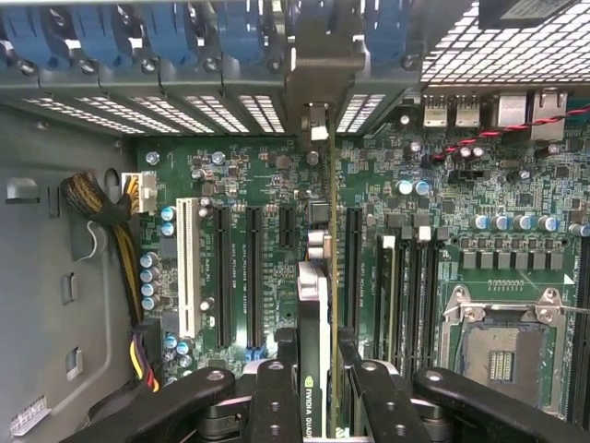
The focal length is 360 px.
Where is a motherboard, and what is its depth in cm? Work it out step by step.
Pixel: (459, 248)
Edge pixels: (144, 269), (580, 269)
Span in the image = 580 − 144 = 436 px
True span ≈ 27.3 cm
Distance from the camera = focal length × true span ÷ span in the image = 360 × 27.3 ÷ 436 = 22.5 cm
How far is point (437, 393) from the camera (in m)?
0.09
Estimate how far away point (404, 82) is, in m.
0.12
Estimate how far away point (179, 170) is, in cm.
22.9
